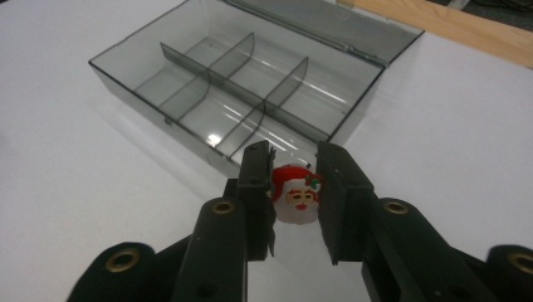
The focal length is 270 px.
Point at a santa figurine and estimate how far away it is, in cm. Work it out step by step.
Position in the image: (297, 184)
Endpoints: (295, 223), (297, 166)
Size in pixels = sqrt((297 - 295)**2 + (223 - 166)**2) = 57 px
Actual size ~ 2.1 cm
Depth = focal length * actual size / size in pixels = 270 * 2.1 / 57 = 9.9 cm
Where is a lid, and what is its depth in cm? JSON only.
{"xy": [363, 34], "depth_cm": 28.3}
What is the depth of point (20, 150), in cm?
21.7
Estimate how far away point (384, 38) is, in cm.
27.8
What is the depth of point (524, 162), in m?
0.198
